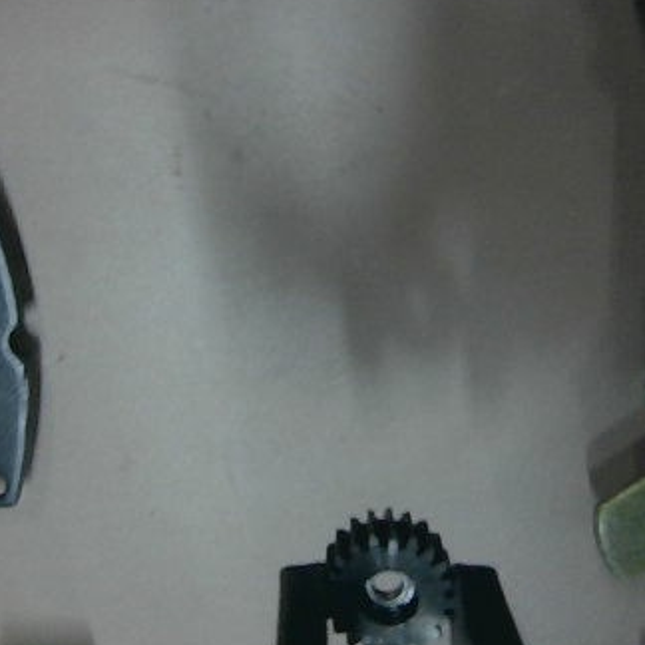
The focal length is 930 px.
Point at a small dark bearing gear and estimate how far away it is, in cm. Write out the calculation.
Position in the image: (393, 582)
Edges: (328, 586), (453, 578)
Apparent size = √((453 − 328)² + (586 − 578)²) = 125 px
Real size ≈ 2.1 cm
Distance = focal length × real size / apparent size = 930 × 2.1 / 125 = 15.6 cm
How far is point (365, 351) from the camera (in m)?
0.232
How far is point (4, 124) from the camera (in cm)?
22.0
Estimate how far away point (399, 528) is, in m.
0.156
